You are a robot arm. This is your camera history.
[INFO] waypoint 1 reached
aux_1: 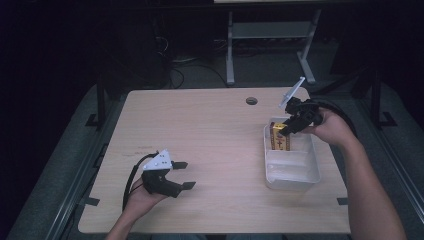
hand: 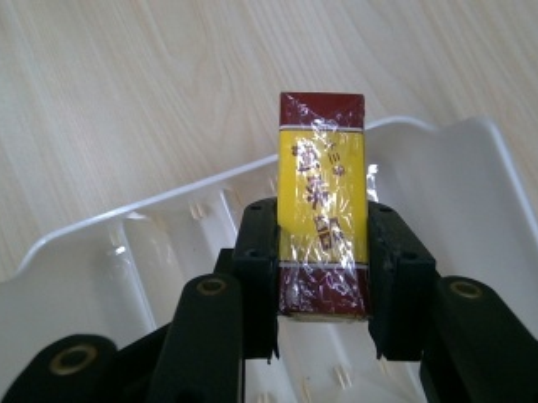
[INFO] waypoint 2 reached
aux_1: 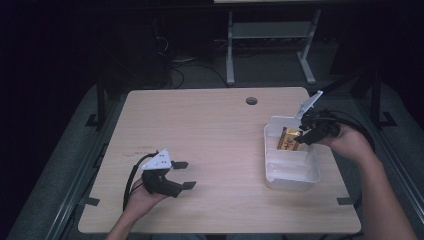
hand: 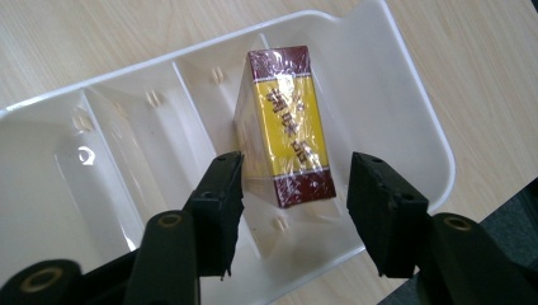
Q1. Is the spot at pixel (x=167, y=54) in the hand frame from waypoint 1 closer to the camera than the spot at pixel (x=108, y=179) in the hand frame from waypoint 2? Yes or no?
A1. no

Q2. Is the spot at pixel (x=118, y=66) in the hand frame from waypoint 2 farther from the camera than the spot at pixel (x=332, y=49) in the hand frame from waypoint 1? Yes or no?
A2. no

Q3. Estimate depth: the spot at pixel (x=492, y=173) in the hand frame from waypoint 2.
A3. 267 millimetres

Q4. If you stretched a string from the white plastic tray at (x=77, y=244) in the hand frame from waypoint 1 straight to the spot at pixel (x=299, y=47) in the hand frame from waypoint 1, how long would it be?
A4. 184 millimetres

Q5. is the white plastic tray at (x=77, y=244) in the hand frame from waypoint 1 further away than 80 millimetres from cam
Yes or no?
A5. yes

